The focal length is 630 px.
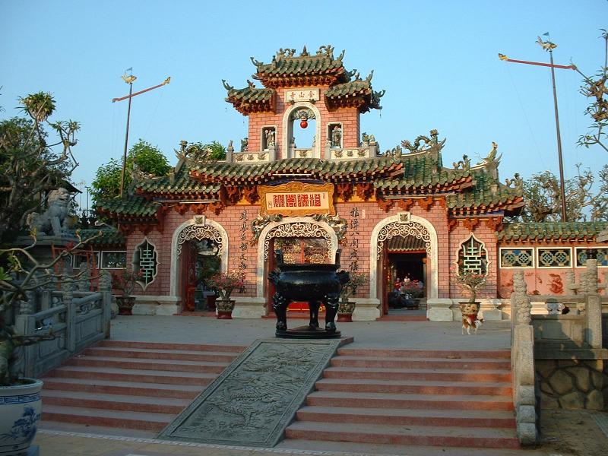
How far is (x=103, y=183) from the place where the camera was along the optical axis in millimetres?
33438

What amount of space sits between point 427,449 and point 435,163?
36.1ft

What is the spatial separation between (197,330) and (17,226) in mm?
8192

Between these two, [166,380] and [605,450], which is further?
[166,380]

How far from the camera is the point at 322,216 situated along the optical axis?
16859 mm

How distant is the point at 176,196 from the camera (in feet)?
57.7

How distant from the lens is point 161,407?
7648 mm

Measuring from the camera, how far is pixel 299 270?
392 inches

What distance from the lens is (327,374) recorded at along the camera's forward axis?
27.5 feet

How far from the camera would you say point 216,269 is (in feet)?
88.3

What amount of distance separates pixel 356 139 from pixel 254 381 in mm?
10332

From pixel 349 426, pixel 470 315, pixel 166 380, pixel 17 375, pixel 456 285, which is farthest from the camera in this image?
pixel 456 285

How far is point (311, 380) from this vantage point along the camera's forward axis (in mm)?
8039

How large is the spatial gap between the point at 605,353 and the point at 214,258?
67.9 feet

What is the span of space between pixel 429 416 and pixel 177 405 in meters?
3.02

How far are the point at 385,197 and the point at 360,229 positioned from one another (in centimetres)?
108

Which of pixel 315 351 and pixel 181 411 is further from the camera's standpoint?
pixel 315 351

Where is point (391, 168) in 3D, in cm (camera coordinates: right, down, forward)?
(221, -150, 1576)

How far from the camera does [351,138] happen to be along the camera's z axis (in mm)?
17203

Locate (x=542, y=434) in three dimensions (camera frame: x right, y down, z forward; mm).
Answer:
(2653, 2298, 6984)

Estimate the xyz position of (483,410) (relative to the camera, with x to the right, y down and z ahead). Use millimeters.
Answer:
(2094, 2120, 7305)

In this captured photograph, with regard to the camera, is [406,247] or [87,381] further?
[406,247]

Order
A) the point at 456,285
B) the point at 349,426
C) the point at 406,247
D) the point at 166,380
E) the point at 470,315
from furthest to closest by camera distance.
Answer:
the point at 406,247, the point at 456,285, the point at 470,315, the point at 166,380, the point at 349,426
